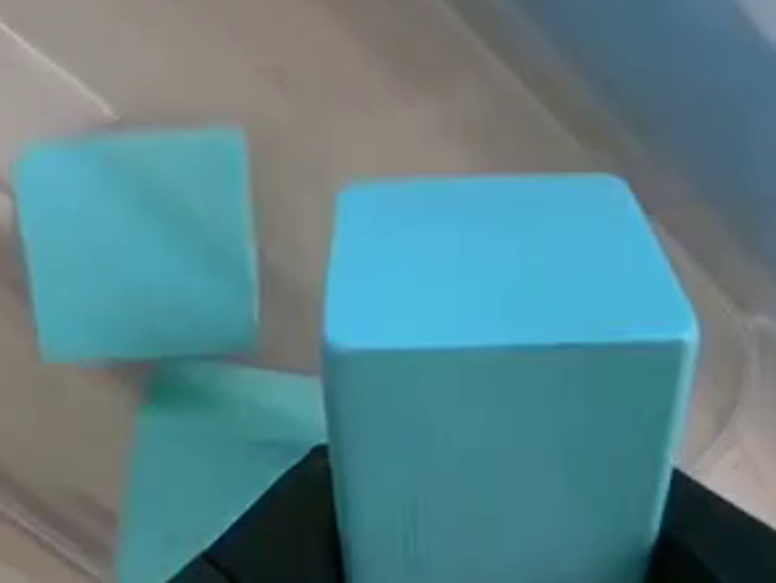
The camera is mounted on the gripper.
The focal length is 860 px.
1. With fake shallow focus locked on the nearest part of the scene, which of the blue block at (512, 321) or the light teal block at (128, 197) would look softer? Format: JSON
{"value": "the light teal block"}
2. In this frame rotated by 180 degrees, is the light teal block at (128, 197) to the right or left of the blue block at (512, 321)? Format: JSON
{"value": "right"}
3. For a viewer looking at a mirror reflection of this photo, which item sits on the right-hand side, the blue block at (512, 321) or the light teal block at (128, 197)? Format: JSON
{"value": "the light teal block"}
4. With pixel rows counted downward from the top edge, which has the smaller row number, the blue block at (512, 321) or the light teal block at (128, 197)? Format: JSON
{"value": "the light teal block"}
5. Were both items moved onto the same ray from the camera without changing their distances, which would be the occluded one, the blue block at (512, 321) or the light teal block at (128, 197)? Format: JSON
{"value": "the light teal block"}
